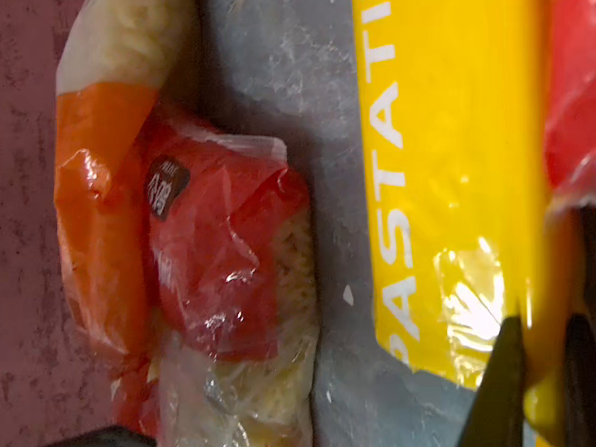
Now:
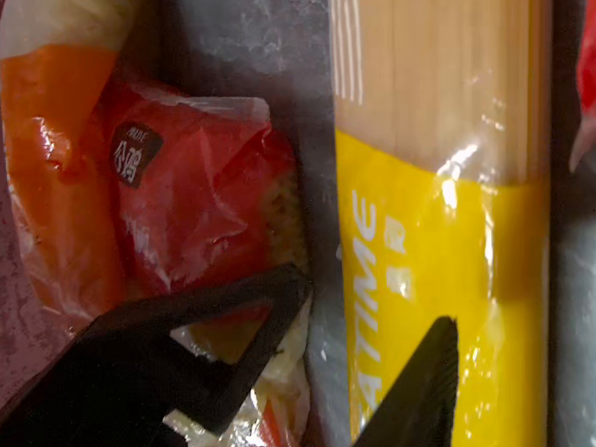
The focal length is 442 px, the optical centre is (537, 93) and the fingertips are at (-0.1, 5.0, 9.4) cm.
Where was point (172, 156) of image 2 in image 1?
[197, 191]
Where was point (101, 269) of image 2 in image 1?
[126, 298]
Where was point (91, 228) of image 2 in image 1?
[121, 257]
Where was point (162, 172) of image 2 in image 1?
[187, 206]
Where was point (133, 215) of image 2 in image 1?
[159, 246]
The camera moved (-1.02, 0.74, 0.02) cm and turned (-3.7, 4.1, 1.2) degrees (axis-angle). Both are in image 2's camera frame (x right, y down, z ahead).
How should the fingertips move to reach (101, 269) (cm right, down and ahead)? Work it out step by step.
Same point in image 1: (126, 298)
Lens distortion: small, but non-square pixels can throw off triangulation
Estimated depth ≈ 20.6 cm
Right of the camera ≈ -20.4 cm
Down from the camera ≈ 7.7 cm
From the fingertips = (right, down, depth) - fingertips = (-20.4, 7.7, 20.6) - (-0.1, 5.0, 9.4) = (-20.3, 2.7, 11.2) cm
If I closed now, would that point be between the fingertips? no
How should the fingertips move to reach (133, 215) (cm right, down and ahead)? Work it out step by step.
Same point in image 1: (159, 246)
Lens distortion: small, but non-square pixels can throw off triangulation
Estimated depth ≈ 20.4 cm
Right of the camera ≈ -18.7 cm
Down from the camera ≈ 5.3 cm
From the fingertips = (right, down, depth) - fingertips = (-18.7, 5.3, 20.4) - (-0.1, 5.0, 9.4) = (-18.6, 0.3, 11.0) cm
If I closed now, would that point be between the fingertips? no
